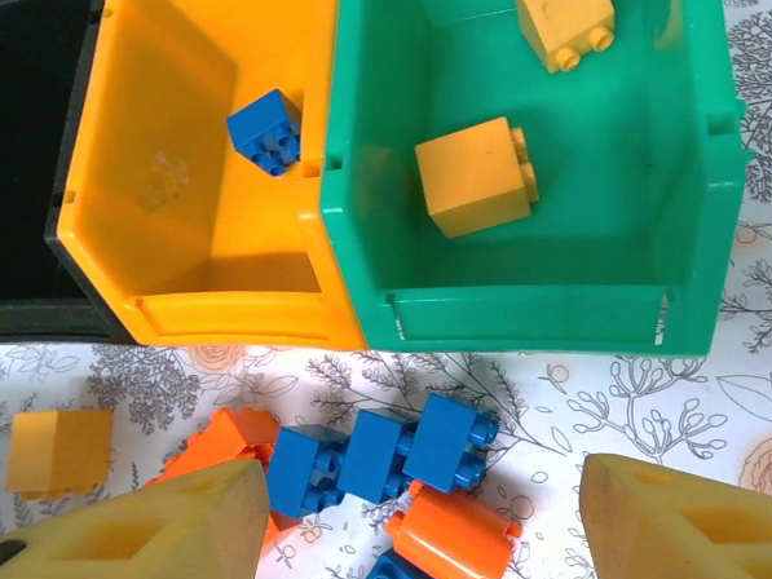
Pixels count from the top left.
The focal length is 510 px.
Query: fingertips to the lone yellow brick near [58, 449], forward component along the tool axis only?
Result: 12.3 centimetres
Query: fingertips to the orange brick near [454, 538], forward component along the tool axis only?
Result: 5.3 centimetres
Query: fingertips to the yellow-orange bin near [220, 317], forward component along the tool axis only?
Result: 12.2 centimetres
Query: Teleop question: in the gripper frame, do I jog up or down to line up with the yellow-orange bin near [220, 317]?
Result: down
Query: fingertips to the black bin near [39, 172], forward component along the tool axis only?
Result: 23.9 centimetres
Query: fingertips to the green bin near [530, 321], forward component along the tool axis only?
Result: 8.3 centimetres
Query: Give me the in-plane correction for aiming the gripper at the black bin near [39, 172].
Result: 23.1 centimetres left; 0.7 centimetres up
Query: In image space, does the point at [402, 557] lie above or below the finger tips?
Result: below
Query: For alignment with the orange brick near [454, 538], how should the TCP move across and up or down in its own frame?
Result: 1.2 centimetres right; 8.3 centimetres down
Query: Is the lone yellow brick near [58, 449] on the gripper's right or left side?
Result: left
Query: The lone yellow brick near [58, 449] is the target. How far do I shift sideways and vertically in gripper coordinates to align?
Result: 17.9 centimetres left; 10.6 centimetres down
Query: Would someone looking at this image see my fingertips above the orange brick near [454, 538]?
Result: yes
